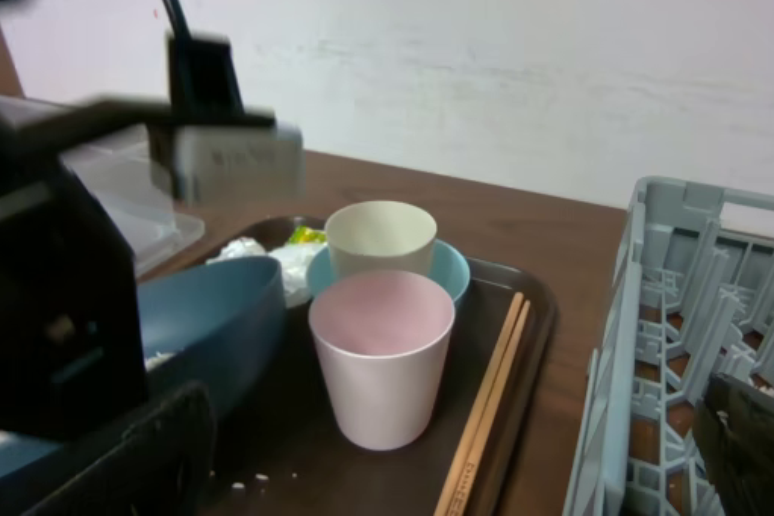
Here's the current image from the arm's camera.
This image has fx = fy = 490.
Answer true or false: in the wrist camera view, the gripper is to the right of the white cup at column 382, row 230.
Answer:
true
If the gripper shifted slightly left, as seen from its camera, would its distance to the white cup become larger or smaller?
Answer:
smaller
